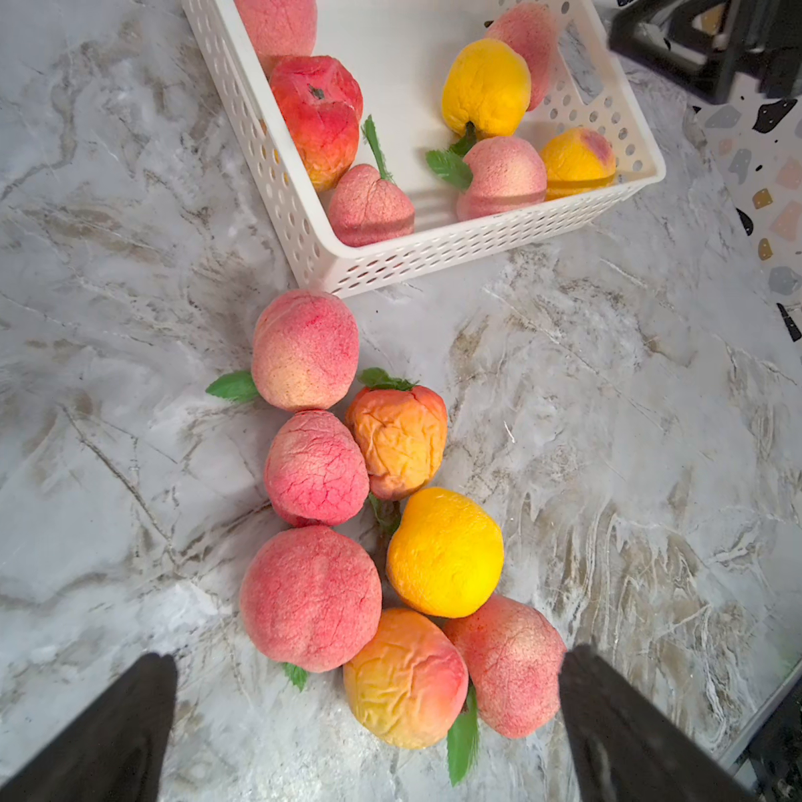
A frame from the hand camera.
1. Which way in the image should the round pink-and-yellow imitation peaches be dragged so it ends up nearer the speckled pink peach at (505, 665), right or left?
right
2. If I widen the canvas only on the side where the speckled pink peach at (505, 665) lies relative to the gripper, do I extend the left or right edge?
right
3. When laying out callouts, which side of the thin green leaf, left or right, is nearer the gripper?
left
